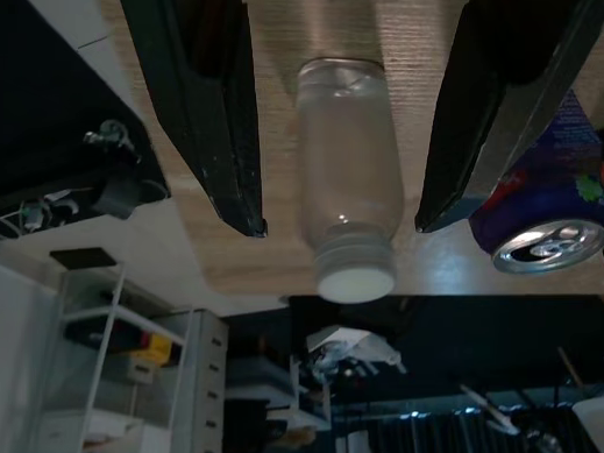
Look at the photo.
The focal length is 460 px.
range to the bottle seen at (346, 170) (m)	0.168
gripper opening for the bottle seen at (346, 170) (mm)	41
